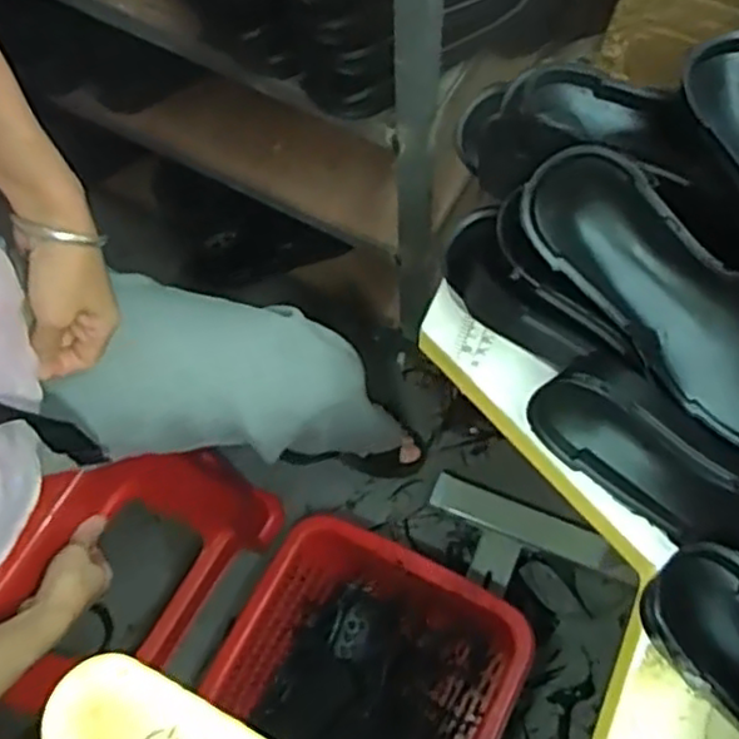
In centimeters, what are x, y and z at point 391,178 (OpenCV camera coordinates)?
(2.9, -24.1, 101.0)

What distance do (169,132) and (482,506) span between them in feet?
2.228

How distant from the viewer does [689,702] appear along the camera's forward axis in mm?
468

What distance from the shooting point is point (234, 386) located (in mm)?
689

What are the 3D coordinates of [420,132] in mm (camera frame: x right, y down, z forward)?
(47, -214, 721)

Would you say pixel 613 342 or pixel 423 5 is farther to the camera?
pixel 423 5

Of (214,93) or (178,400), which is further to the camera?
(214,93)

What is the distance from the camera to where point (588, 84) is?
1.722 feet

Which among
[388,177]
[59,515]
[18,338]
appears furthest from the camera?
[388,177]

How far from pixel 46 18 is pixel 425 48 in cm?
49.5

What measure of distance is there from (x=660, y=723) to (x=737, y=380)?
8.37 inches

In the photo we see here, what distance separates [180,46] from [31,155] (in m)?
0.397

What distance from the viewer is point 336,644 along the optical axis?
3.672 ft

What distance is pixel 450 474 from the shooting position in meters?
1.201

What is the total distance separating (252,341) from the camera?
69.5cm

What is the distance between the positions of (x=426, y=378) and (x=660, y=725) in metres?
0.840

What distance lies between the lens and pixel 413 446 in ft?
3.916

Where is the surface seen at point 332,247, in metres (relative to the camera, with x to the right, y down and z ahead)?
(-0.051, -0.174, 1.146)

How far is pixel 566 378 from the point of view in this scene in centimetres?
46.4

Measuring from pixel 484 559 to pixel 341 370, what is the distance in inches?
19.59

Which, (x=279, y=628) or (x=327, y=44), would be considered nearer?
(x=327, y=44)

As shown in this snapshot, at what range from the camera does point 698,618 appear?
465 mm

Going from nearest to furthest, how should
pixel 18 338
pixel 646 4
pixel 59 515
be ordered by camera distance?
pixel 18 338, pixel 646 4, pixel 59 515
